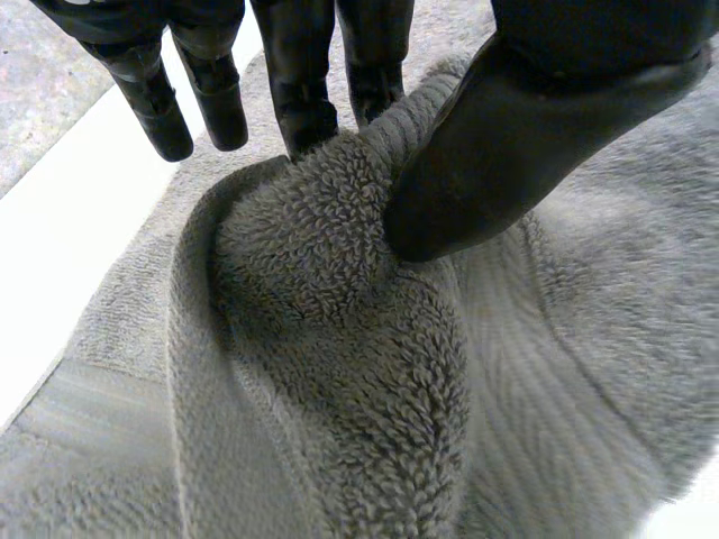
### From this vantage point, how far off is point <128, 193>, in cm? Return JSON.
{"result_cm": 35}

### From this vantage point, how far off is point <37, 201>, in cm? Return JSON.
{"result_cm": 43}

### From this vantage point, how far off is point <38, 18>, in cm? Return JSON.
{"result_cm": 47}

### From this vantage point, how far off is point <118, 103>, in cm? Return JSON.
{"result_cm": 49}

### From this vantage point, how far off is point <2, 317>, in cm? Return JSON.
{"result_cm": 32}

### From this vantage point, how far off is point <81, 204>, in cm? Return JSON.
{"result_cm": 38}

